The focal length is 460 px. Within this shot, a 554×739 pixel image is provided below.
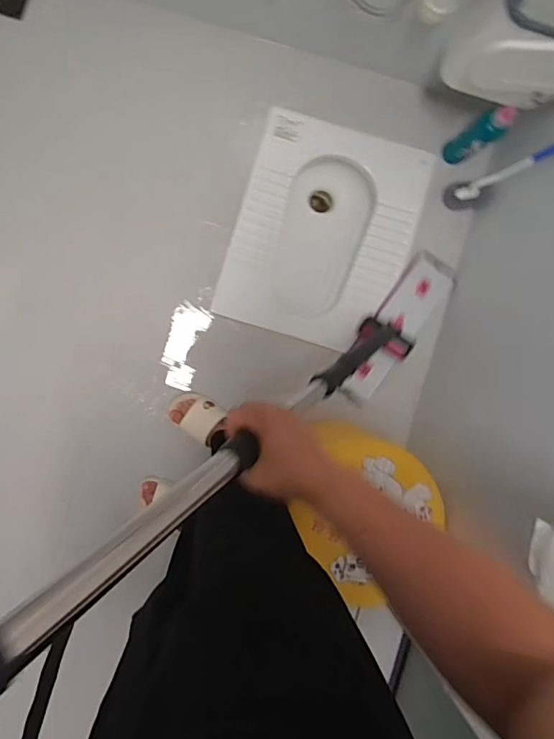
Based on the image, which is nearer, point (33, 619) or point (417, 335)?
point (33, 619)

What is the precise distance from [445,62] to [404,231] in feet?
1.288

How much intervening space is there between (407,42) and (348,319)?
0.660 metres

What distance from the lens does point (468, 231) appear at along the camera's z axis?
48.09 inches

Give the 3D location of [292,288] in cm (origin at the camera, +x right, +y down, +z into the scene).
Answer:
(3.2, -23.7, 131.1)

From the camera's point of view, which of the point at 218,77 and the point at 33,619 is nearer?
the point at 33,619

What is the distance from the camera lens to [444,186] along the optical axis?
121.4 cm

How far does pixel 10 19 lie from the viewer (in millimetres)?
942

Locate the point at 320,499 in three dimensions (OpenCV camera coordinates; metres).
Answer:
(0.031, 0.108, 0.431)

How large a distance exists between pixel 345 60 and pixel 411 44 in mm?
183

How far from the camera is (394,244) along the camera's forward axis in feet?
4.018

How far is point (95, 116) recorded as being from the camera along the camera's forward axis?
4.008 ft

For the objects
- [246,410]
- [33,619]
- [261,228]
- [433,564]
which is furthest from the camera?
[261,228]

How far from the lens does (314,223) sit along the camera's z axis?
53.53 inches

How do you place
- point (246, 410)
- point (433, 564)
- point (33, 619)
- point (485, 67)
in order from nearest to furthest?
1. point (33, 619)
2. point (433, 564)
3. point (246, 410)
4. point (485, 67)

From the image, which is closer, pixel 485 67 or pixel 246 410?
pixel 246 410

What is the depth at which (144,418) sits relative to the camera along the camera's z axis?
1205mm

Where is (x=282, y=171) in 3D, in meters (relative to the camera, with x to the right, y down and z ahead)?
(0.005, -0.507, 1.139)

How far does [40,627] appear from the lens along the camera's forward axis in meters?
0.221

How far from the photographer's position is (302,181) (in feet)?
4.413

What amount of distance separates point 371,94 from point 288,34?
272mm

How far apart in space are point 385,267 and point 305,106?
1.740 feet

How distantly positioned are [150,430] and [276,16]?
111.9 cm
